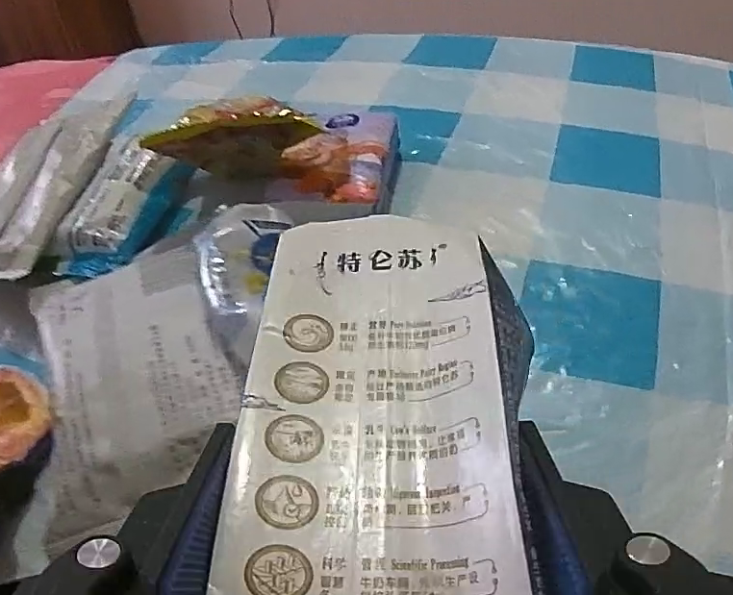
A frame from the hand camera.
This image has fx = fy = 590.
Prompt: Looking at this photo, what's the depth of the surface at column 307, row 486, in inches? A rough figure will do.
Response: 4 inches.

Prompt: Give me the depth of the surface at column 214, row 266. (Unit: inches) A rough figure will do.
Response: 9 inches.

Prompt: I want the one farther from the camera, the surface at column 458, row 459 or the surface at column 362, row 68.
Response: The surface at column 362, row 68.

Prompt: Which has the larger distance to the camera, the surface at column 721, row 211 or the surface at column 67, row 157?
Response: The surface at column 67, row 157.

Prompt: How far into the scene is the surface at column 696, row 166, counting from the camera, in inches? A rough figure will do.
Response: 11 inches.

